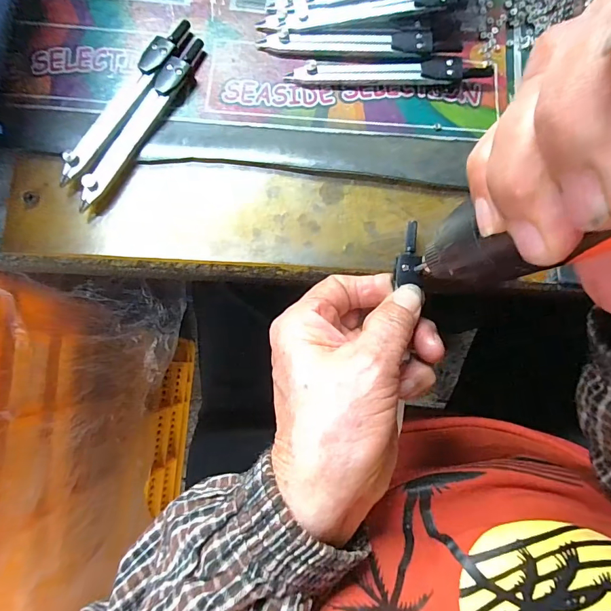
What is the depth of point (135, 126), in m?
0.207
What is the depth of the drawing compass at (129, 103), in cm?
21.3
